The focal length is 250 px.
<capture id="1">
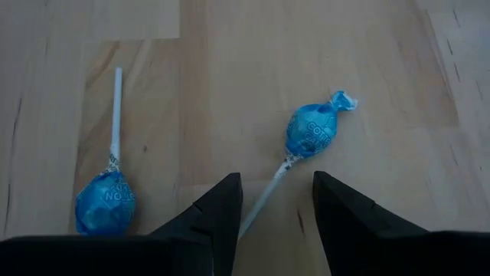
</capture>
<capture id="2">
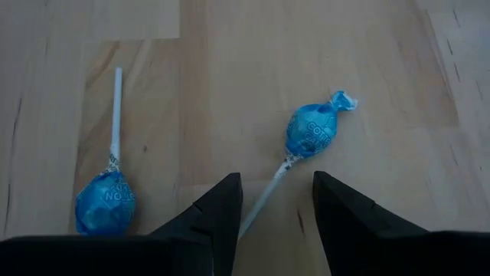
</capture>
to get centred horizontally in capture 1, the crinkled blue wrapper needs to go right.
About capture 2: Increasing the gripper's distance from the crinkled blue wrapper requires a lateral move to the right.
